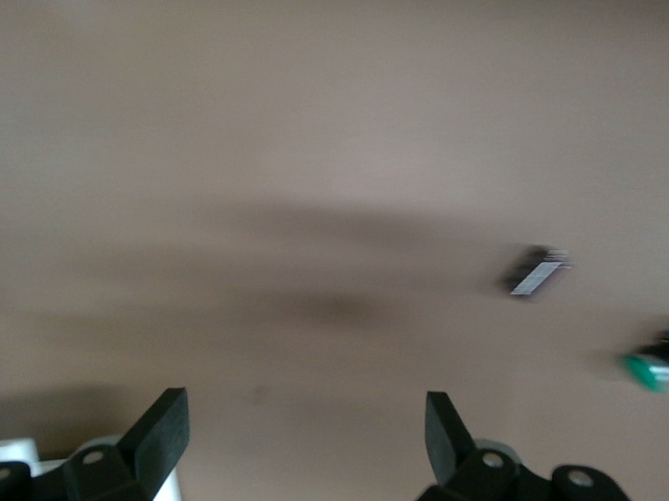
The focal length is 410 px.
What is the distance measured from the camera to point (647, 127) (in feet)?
1.192

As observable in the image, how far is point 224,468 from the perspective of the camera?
0.458 metres

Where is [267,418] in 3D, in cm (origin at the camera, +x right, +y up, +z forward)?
(-7.7, -18.3, 44.3)

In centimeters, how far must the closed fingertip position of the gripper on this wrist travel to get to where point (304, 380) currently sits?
28.0

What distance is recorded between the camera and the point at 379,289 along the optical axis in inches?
16.11

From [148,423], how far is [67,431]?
18.14 inches

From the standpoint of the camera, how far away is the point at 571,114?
1.206 feet

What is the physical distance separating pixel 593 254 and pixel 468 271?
0.118 metres

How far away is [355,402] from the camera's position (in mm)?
431

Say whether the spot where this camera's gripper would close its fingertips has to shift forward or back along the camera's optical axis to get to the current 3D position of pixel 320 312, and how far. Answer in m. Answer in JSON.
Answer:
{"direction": "forward", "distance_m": 0.255}

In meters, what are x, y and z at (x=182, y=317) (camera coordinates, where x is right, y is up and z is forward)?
(-0.167, -0.071, 0.434)

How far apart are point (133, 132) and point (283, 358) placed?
0.281 metres

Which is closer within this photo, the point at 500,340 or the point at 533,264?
the point at 533,264

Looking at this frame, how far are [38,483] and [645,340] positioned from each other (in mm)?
477

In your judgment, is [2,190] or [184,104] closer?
[184,104]

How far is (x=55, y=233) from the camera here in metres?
0.434

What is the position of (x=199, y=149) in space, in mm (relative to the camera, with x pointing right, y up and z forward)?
(-138, 103, 405)

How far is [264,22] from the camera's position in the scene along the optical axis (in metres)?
0.380

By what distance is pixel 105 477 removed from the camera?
9.9cm

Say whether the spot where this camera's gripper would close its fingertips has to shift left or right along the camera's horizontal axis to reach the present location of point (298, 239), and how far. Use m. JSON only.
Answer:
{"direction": "left", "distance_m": 0.028}

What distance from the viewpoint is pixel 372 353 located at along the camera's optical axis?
0.420m

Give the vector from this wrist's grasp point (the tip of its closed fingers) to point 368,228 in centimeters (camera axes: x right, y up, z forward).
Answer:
(4.2, 8.4, 23.7)

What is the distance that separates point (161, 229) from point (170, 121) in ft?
0.360

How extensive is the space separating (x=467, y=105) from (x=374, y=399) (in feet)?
1.012

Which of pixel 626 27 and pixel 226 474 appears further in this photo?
pixel 226 474
